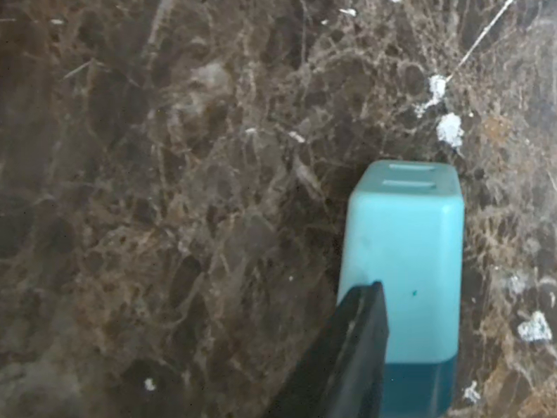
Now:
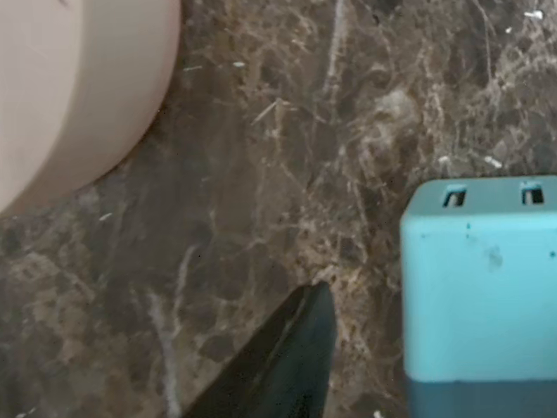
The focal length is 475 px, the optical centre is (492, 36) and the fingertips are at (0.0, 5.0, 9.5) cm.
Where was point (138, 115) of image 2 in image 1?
out of view
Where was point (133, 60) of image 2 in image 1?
out of view
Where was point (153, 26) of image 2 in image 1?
out of view
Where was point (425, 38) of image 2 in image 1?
[247, 19]
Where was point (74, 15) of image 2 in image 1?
out of view
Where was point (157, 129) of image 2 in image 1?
out of view
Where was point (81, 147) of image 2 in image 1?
out of view
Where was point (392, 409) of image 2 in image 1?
[166, 376]
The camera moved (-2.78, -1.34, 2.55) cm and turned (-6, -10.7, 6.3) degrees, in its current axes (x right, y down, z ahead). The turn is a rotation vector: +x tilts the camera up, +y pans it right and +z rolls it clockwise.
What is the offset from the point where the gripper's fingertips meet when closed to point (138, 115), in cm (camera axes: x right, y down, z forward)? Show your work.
In image 1: out of view, so can't triangulate
Depth by eye ≈ 11.6 cm
Right of the camera = (x − centre x) × depth ÷ focal length = (138 − 492) × 11.6 ÷ 475 = -8.6 cm
Down from the camera = (y − centre y) × depth ÷ focal length = (115 − 36) × 11.6 ÷ 475 = 1.9 cm
From the fingertips = (right, down, depth) − fingertips = (-8.6, 1.9, 11.6) − (0.0, 5.0, 9.5) = (-8.6, -3.1, 2.1) cm
Is that point where the fingertips would close? no
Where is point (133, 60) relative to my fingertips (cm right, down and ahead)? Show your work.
In image 1: out of view, so can't triangulate
Depth by eye ≈ 10.8 cm
Right of the camera = (x − centre x) × depth ÷ focal length = (133 − 492) × 10.8 ÷ 475 = -8.2 cm
Down from the camera = (y − centre y) × depth ÷ focal length = (60 − 36) × 10.8 ÷ 475 = 0.5 cm
From the fingertips = (right, down, depth) − fingertips = (-8.2, 0.5, 10.8) − (0.0, 5.0, 9.5) = (-8.2, -4.5, 1.3) cm
Is that point where the fingertips would close? no
